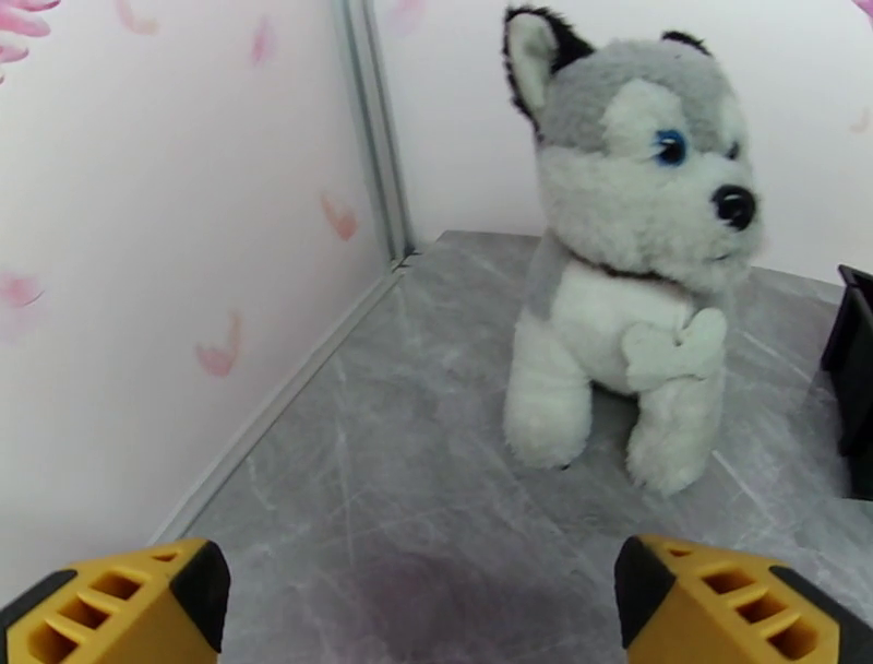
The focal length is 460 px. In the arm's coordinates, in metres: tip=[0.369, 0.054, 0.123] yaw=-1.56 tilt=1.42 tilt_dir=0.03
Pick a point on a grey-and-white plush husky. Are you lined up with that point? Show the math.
Grey-and-white plush husky: at (633, 274)
Going straight down, the gripper lands: below the image
Offset right in the image ≈ 0.090 m
Offset up in the image ≈ 0.120 m
Image right, in the arm's axes = (cos(yaw), sin(yaw)) = (cos(-1.56), sin(-1.56)) = (0.011, -1.000)
Image up, in the arm's axes = (-sin(yaw), cos(yaw)) = (1.000, 0.011)
Move = offset right · image right + offset up · image up = 0.090 · (0.011, -1.000) + 0.120 · (1.000, 0.011) = (0.121, -0.089) m
New position = tip + move = (0.369, 0.054) + (0.121, -0.089) = (0.490, -0.035) m
Length of the move = √(0.121² + (-0.089)²) = 0.150 m
Lined up (within 0.02 m)? 0.150 ≥ 0.02, so no
